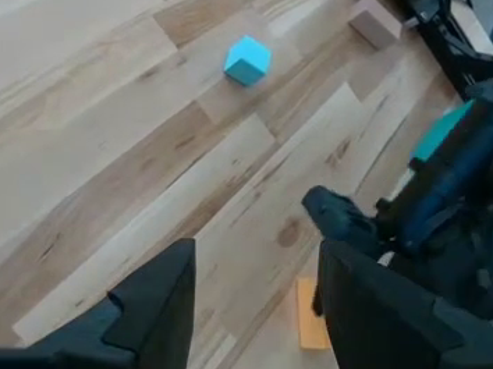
Suppose a robot labels objects in order along a horizontal pass, and the plain tan block seen at x=376, y=24 gets a later label than the teal block seen at x=249, y=56. Did it start at the left or right? Format: JSON -> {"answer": "left"}
If the photo is rotated 90 degrees clockwise, which ends up farther right: the orange block seen at x=311, y=325 or the plain tan block seen at x=376, y=24? Format: JSON -> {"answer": "the plain tan block"}
Suppose a caption reads 'the plain tan block seen at x=376, y=24 appears on the right side of the teal block seen at x=249, y=56'. Is the caption in error? Format: JSON -> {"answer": "no"}
If paint floods the photo upward from the bottom, does the teal block seen at x=249, y=56 stay clear of it longer than the orange block seen at x=311, y=325? Format: JSON -> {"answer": "yes"}
